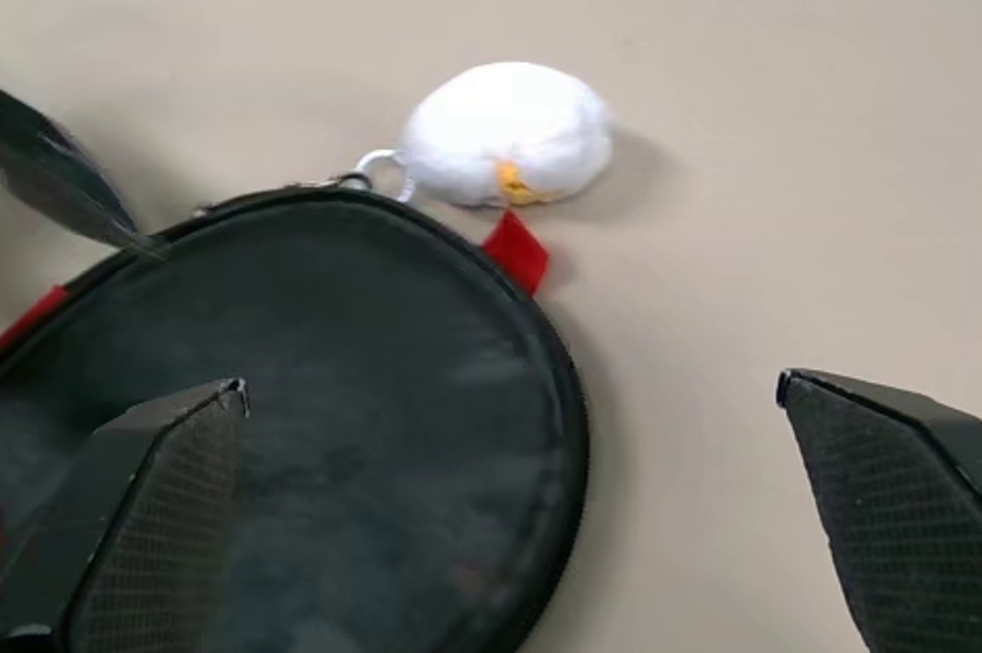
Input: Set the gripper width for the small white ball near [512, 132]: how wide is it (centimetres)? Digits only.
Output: 7.0
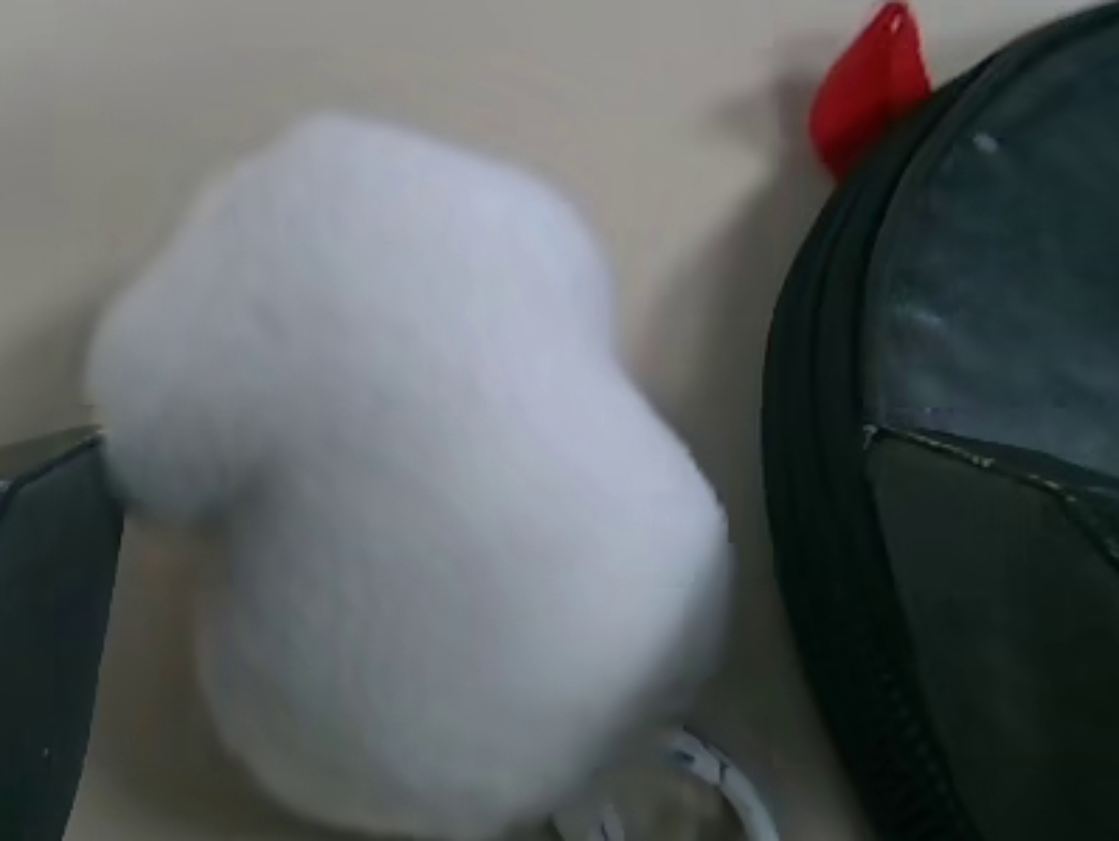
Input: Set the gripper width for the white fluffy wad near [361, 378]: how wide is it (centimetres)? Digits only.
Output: 3.8
